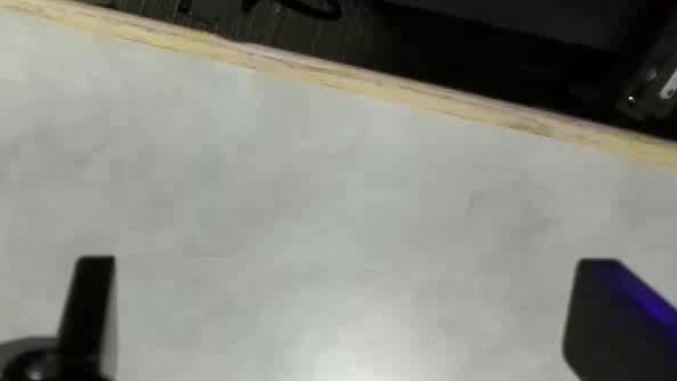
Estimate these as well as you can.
[INFO] closer to viewer point x=621, y=253 vs point x=15, y=32: Point x=15, y=32.
[INFO] point x=235, y=38 distance to camera: 0.460 m.
[INFO] Euclidean distance point x=635, y=200 to point x=15, y=32: 0.359 m.
